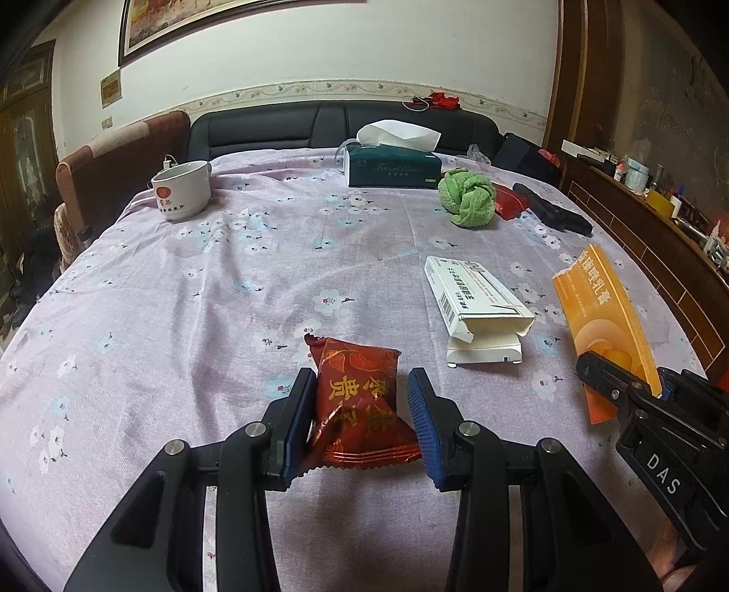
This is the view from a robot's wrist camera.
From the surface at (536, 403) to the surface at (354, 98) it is 169 centimeters.
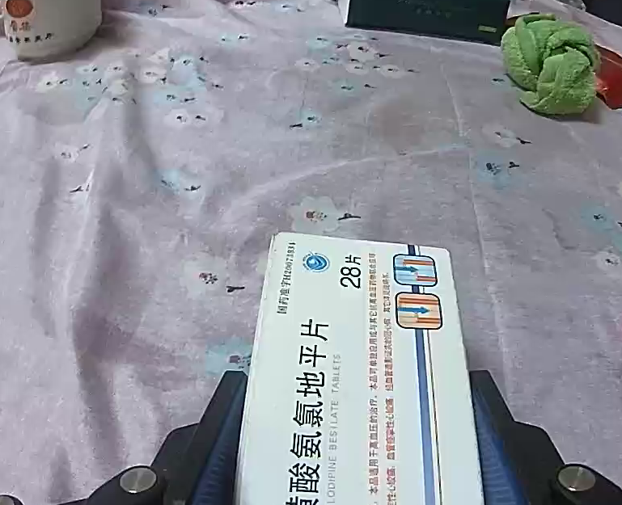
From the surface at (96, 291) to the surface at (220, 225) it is 6 centimeters.
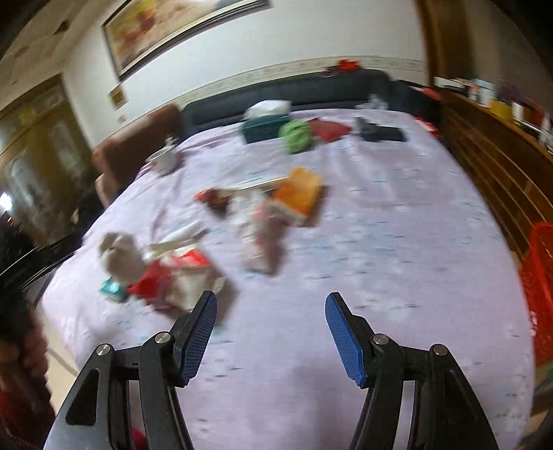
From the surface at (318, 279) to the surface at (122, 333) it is 25 centimeters.
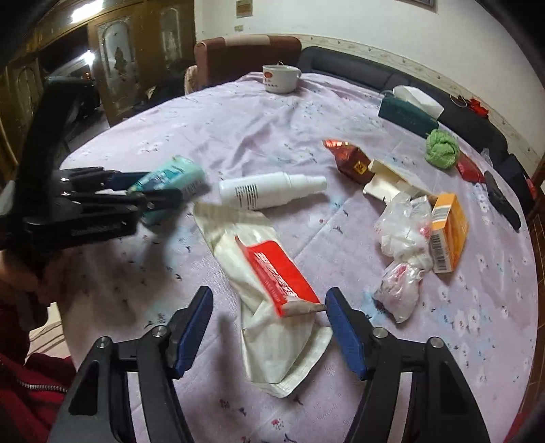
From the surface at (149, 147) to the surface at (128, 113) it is 314 centimeters.
